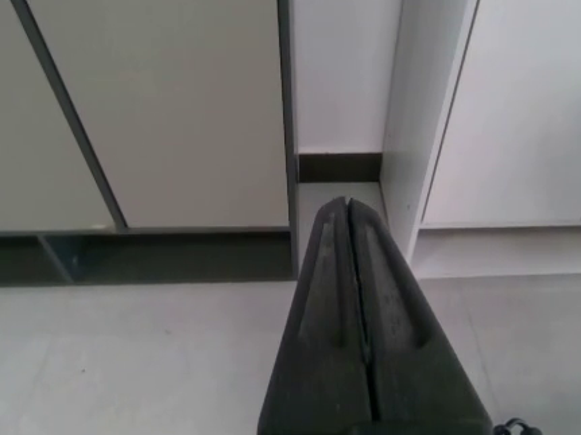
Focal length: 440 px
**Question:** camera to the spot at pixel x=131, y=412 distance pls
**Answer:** 525mm.

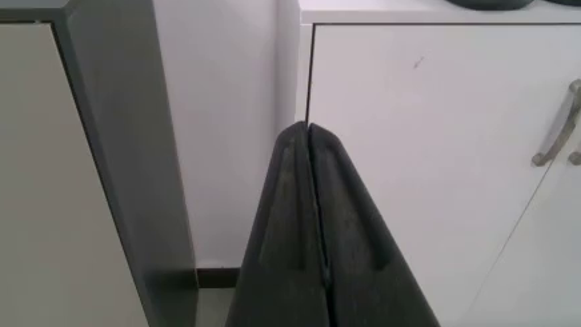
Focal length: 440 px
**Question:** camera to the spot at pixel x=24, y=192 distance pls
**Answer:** 374mm.

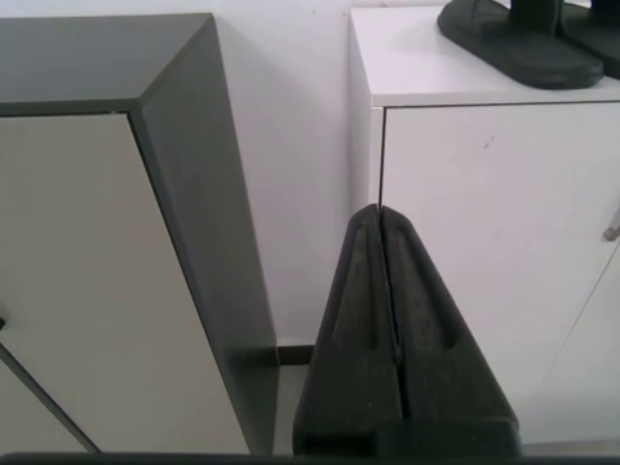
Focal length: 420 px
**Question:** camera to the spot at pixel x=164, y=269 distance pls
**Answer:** 392mm.

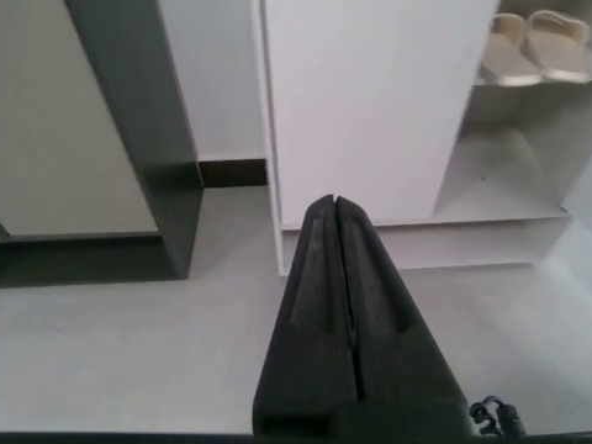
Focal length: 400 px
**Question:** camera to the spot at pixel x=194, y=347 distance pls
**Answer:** 570mm.

